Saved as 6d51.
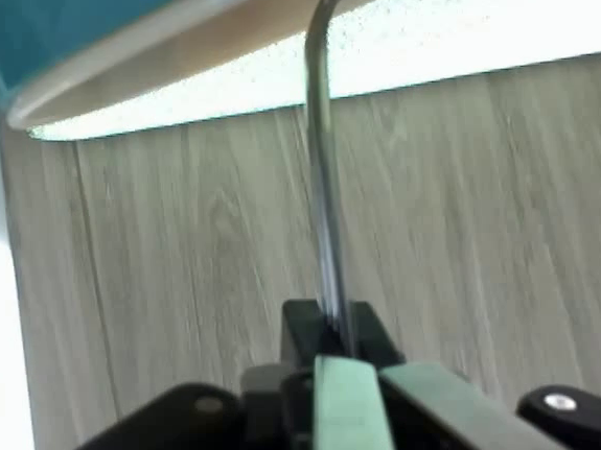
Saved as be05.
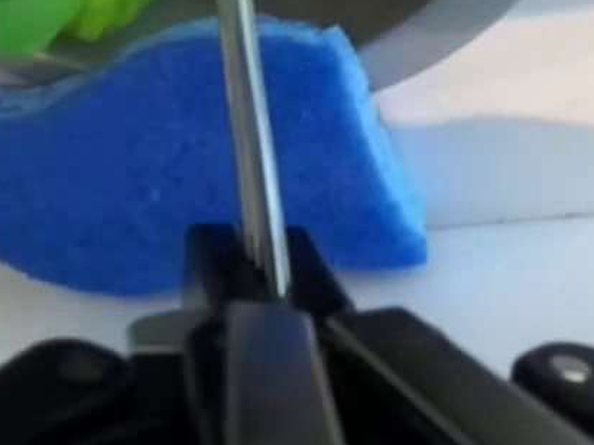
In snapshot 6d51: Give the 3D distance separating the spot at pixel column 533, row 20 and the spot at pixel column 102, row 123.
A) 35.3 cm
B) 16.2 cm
A
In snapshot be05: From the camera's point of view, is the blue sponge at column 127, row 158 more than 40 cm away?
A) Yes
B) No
B
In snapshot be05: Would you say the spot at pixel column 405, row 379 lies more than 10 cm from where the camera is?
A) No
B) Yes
B
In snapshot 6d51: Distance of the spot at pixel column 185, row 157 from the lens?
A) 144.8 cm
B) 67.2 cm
B
